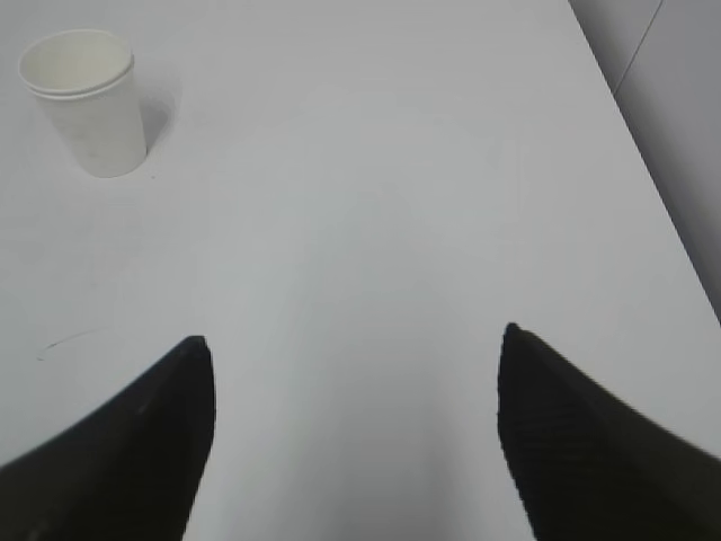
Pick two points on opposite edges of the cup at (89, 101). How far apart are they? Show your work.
Physical size ≈ 6.6 cm
Endpoints: (54, 126), (133, 71)
Apparent size = √((133 - 54)² + (126 - 71)²) = 96 px
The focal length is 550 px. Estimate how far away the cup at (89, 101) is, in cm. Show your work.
Depth = focal length × physical size / apparent size = 550 × 6.6 / 96 = 37.8 cm
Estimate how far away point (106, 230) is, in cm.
40.2
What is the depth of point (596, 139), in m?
0.504
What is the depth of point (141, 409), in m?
0.085
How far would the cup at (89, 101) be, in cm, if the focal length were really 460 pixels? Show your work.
Depth = focal length × physical size / apparent size = 460 × 6.6 / 96 = 31.6 cm
